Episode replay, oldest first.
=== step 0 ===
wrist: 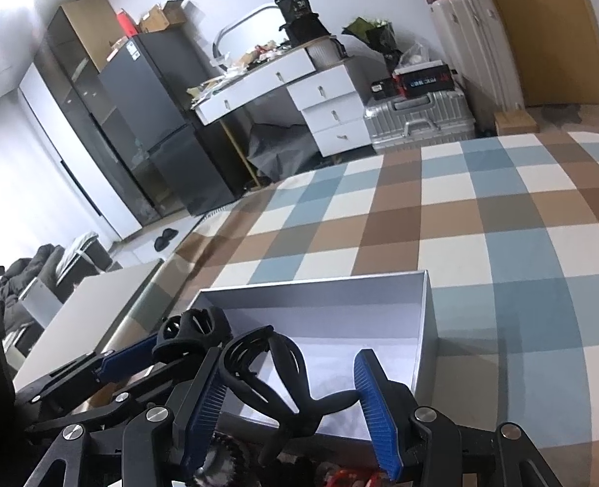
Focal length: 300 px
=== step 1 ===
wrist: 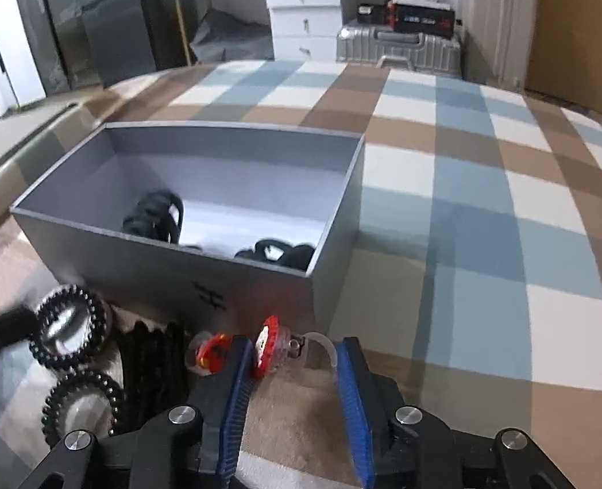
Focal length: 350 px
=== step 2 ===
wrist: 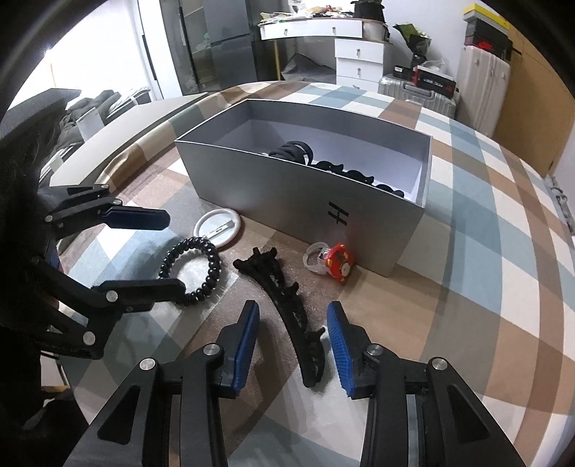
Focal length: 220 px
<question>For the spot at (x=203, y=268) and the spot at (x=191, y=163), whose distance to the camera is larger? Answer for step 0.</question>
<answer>The spot at (x=191, y=163).</answer>
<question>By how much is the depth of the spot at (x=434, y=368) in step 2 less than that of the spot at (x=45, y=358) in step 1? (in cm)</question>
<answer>8.3 cm.</answer>
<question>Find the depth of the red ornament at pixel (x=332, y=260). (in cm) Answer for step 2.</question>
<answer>12.3 cm.</answer>
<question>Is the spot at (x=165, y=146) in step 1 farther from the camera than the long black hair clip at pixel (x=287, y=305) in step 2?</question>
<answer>Yep.</answer>
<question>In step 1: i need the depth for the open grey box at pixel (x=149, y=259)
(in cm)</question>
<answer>13.1 cm.</answer>
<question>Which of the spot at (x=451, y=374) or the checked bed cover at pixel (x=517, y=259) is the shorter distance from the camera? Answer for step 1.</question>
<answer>The spot at (x=451, y=374).</answer>
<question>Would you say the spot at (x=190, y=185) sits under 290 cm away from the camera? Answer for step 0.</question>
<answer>Yep.</answer>
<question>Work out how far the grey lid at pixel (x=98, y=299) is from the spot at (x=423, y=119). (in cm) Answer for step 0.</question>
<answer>127.3 cm.</answer>
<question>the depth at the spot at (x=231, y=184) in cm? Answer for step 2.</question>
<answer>14.9 cm.</answer>
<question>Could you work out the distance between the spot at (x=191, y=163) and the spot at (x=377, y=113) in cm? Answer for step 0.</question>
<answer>130.0 cm.</answer>
